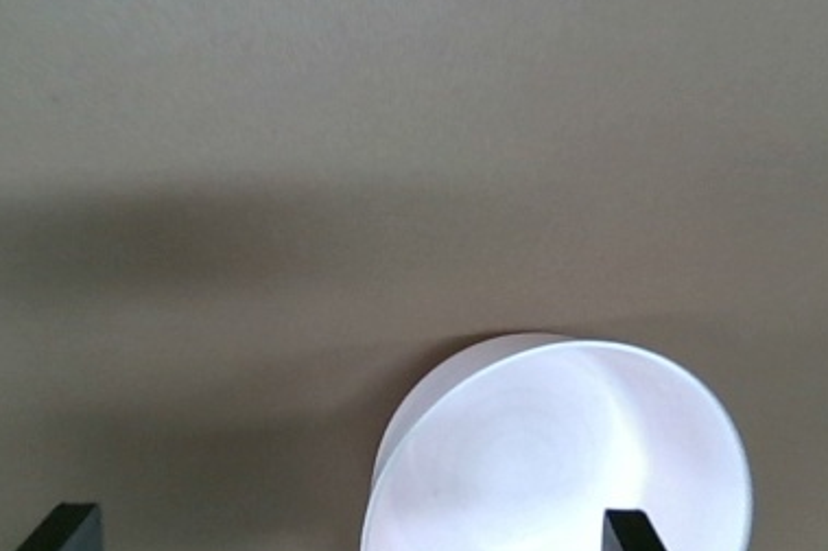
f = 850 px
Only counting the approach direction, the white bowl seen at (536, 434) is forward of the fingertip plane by 0.115 m.
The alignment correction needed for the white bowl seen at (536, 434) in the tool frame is 0.052 m to the right and 0.024 m down.
